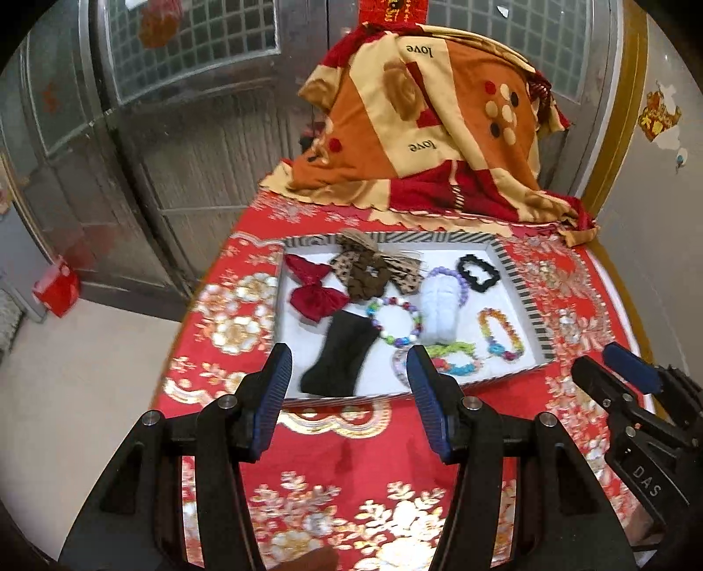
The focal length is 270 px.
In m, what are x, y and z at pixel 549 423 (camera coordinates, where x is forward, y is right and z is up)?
(0.060, 0.065, -0.044)

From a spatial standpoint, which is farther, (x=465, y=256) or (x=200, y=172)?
(x=200, y=172)

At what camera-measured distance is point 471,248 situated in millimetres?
407

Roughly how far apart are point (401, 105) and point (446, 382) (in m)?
0.542

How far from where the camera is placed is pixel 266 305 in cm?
34.7

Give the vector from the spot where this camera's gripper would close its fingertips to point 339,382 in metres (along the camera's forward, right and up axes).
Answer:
(0.113, -0.008, -0.055)

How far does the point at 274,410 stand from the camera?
90 mm

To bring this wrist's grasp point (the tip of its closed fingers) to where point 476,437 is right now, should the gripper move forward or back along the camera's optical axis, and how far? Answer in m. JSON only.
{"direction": "back", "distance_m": 0.069}

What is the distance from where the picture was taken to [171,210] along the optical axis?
2.969 feet

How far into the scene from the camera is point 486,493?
44 mm

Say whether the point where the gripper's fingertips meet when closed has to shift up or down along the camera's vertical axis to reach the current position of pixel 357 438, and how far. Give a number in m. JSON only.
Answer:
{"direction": "down", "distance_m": 0.117}

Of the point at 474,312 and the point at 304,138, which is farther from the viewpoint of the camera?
the point at 304,138

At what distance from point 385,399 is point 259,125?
2.472 ft

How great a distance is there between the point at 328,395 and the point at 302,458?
75 mm

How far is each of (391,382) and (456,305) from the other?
0.372 ft

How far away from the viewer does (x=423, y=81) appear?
1.394ft

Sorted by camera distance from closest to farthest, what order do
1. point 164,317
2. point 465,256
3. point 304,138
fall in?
point 465,256
point 304,138
point 164,317

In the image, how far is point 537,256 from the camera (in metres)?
0.413

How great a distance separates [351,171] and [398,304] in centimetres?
29.7

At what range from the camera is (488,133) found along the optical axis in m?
0.464

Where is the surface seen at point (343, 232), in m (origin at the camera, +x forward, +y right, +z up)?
(0.354, -0.005, 0.073)

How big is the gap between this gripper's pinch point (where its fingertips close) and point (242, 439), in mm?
72

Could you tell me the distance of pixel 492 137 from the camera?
0.467 meters

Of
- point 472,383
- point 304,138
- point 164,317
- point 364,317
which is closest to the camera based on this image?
point 472,383

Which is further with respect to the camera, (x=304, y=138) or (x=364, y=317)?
(x=304, y=138)

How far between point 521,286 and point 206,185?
959 mm

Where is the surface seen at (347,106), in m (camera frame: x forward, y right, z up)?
(0.458, 0.000, 0.362)
